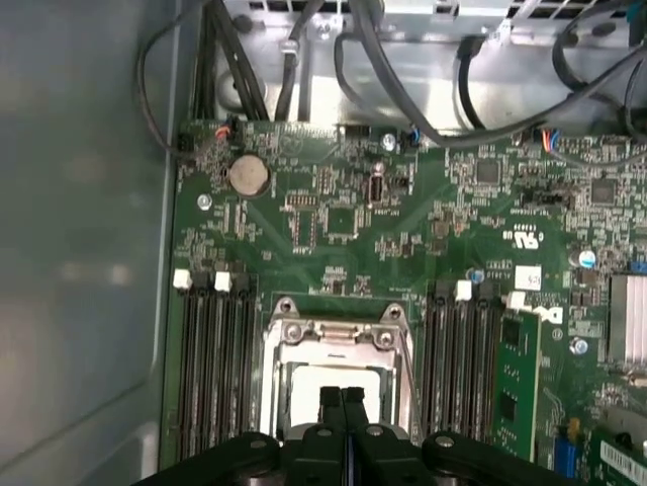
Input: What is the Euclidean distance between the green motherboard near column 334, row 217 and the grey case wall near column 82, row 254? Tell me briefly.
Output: Roughly 11.4 centimetres in a straight line.
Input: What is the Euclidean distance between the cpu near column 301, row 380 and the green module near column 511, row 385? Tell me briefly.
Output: Roughly 9.8 centimetres in a straight line.
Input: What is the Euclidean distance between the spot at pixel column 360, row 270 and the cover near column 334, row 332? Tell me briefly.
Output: Roughly 3.4 centimetres in a straight line.
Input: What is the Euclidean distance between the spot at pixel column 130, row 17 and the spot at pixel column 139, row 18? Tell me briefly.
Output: Roughly 0.7 centimetres in a straight line.
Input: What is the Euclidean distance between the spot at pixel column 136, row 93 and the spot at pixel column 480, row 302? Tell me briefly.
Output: Roughly 18.3 centimetres in a straight line.
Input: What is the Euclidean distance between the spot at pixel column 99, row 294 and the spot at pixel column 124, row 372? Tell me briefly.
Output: Roughly 4.2 centimetres in a straight line.
